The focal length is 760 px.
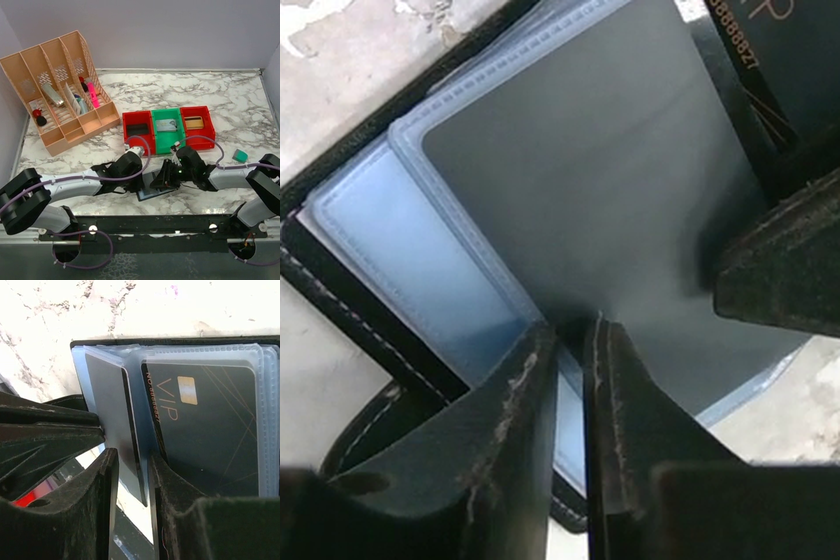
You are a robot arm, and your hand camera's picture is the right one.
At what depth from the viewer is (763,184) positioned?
0.507ft

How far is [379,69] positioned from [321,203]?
0.98 inches

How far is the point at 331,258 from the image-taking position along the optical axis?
0.14 meters

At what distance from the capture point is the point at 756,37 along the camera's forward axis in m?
0.14

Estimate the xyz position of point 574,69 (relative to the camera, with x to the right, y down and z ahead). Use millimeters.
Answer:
(3, -37, 134)

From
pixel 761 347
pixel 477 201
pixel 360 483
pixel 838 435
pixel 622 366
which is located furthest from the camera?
pixel 838 435

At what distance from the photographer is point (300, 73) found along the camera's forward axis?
0.414ft

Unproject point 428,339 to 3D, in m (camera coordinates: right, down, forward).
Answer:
(-0.024, 0.011, 0.147)

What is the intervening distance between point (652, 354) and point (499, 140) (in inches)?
2.23

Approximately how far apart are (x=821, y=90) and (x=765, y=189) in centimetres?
2.4

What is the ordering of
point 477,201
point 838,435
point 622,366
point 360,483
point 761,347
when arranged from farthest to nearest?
point 838,435 > point 761,347 > point 477,201 > point 622,366 > point 360,483

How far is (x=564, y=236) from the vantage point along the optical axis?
0.15m

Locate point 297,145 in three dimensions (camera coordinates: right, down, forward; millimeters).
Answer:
(-44, -23, 130)

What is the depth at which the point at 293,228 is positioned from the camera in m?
0.13

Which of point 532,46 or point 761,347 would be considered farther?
point 761,347

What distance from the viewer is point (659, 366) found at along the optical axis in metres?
0.16

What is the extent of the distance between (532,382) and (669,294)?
55 millimetres

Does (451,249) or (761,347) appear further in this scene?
(761,347)

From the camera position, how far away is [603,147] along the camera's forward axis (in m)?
0.14

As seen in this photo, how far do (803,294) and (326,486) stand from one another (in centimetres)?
11.5

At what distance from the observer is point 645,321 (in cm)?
15.8
